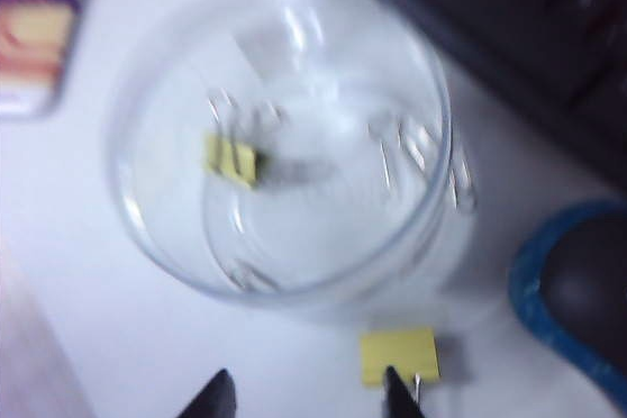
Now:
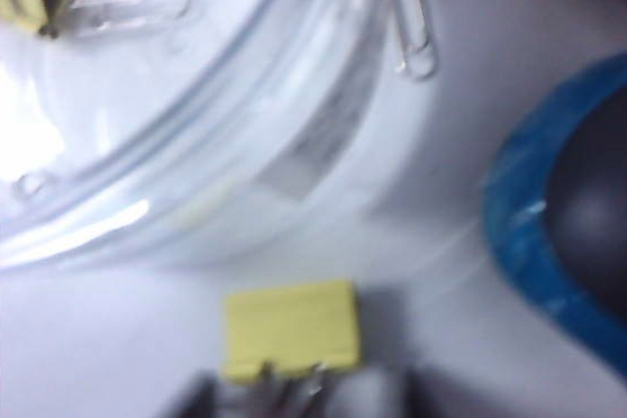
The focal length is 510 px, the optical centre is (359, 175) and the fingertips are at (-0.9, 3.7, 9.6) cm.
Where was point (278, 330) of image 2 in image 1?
[392, 357]
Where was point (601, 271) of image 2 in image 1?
[571, 319]
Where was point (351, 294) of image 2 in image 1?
[432, 338]
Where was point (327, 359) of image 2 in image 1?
[421, 373]
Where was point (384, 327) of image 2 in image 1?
[452, 360]
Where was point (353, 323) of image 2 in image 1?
[434, 354]
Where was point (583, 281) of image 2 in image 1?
[565, 326]
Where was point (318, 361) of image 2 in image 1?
[416, 374]
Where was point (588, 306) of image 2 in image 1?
[566, 338]
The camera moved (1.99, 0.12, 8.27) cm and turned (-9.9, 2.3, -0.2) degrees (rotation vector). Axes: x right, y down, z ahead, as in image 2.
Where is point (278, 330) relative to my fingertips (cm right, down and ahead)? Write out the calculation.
In image 1: (392, 357)
Lens distortion: small
Corrected for the turn = (392, 357) rotated by (9.9, -2.3, 0.2) degrees = (370, 262)
Parallax in x = 370 - 278 = 92 px
Pixels from centre = 370 - 359 = 11 px
Depth = (focal length * move right - pixels from centre * move ahead) / parallax = (510 * 1.99 - 11 * 8.27) / 92 = (1014.9 - 90.97) / 92 = 923.93 / 92 = 10.0 cm
Right of the camera = (x - centre x) * depth / focal length = (278 - 359) * 10.0 / 510 = -1.6 cm
Down from the camera = (y - centre y) * depth / focal length = (330 - 175) * 10.0 / 510 = 3.0 cm
Offset = (right, down, depth) - fingertips = (-1.6, 3.0, 10.0) - (-0.9, 3.7, 9.6) = (-0.7, -0.7, 0.4) cm
If I closed now, would that point be between the fingertips? maybe
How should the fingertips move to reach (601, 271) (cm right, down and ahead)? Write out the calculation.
In image 1: (571, 319)
Lens distortion: small
Corrected for the turn = (571, 319) rotated by (9.9, -2.3, 0.2) degrees = (541, 227)
Parallax in x = 541 - 601 = -60 px
Pixels from centre = 541 - 359 = 182 px
Depth = (focal length * move right - pixels from centre * move ahead) / parallax = (510 * 1.99 - 182 * 8.27) / (-60) = (1014.9 - 1505.14) / (-60) = -490.24 / (-60) = 8.2 cm
Right of the camera = (x - centre x) * depth / focal length = (601 - 359) * 8.2 / 510 = 3.9 cm
Down from the camera = (y - centre y) * depth / focal length = (271 - 175) * 8.2 / 510 = 1.5 cm
Offset = (right, down, depth) - fingertips = (3.9, 1.5, 8.2) - (-0.9, 3.7, 9.6) = (4.8, -2.2, -1.4) cm
If I closed now, would that point be between the fingertips? no
